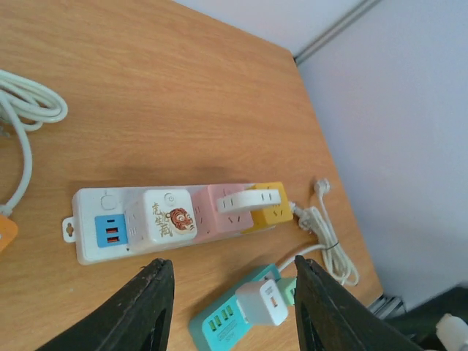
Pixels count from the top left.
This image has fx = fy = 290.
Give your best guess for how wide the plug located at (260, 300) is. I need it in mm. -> roughly 56 millimetres
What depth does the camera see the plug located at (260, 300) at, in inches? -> roughly 13.5 inches
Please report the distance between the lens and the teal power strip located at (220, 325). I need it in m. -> roughly 0.346 metres
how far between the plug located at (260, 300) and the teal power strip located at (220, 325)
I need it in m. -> roughly 0.059 metres
